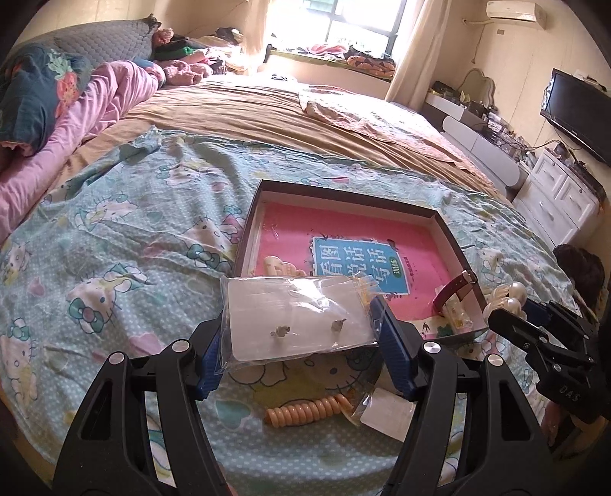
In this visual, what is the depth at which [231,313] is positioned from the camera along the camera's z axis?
9.5cm

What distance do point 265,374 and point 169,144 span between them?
50.3 cm

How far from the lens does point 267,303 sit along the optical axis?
10.2 centimetres

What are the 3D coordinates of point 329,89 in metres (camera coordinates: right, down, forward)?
(0.157, -0.991, 1.281)

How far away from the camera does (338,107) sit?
3.026 ft

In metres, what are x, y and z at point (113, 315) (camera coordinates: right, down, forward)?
(-0.181, 0.068, 0.161)

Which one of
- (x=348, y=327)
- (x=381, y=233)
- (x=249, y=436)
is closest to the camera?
(x=348, y=327)

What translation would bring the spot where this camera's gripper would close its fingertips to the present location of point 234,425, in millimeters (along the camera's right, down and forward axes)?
(-54, 105, 4)

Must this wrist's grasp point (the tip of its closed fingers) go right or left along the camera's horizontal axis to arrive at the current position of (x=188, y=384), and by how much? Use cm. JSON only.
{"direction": "left", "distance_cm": 3.7}

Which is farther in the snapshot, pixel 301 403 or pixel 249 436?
pixel 301 403

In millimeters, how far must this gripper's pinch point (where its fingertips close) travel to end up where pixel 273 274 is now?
96

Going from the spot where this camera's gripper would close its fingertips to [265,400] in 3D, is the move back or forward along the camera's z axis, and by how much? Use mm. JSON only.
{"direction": "forward", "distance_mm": 29}

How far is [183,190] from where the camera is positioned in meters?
0.33

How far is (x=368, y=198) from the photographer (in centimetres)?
34.8

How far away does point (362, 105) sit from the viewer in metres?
1.09

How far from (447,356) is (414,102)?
9.762 ft

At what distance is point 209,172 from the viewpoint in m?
0.39

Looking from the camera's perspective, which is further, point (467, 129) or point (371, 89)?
point (371, 89)

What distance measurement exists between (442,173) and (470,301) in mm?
497

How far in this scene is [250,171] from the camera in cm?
40.4

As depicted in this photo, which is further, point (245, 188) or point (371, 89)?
point (371, 89)

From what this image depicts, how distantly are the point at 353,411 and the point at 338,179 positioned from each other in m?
0.39

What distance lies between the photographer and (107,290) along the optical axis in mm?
176

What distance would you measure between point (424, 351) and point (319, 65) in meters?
2.89

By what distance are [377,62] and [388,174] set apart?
2.52m

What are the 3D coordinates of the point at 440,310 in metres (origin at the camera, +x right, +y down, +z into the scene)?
(0.164, 0.080, 0.242)

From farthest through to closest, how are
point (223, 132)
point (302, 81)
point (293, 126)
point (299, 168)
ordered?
point (302, 81) > point (293, 126) > point (223, 132) > point (299, 168)
